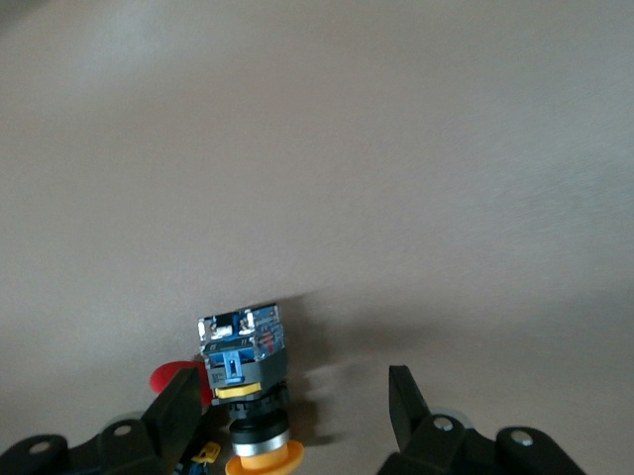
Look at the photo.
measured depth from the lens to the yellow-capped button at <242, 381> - 18cm
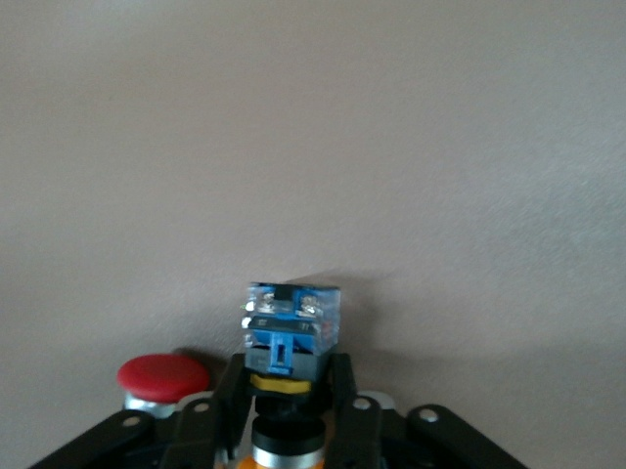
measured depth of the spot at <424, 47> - 17cm
